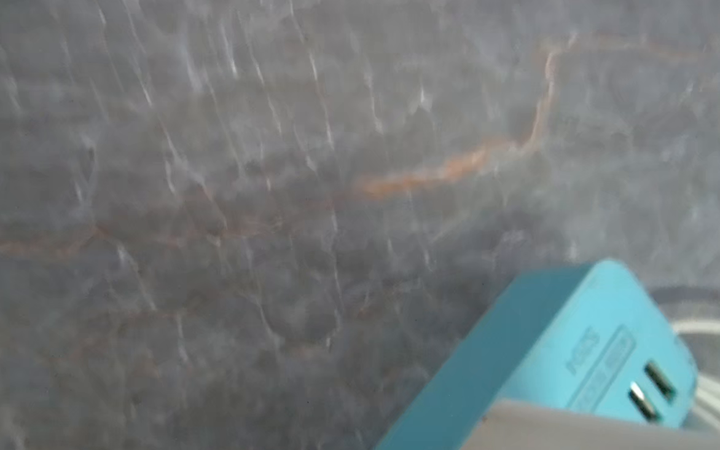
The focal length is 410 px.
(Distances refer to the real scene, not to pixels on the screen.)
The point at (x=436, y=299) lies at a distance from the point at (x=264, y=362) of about 6 cm.
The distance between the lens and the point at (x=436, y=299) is 14 cm.
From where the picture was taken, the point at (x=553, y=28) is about 19 cm away.
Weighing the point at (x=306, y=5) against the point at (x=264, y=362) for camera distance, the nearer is the point at (x=264, y=362).
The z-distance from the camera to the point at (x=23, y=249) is 9 cm.
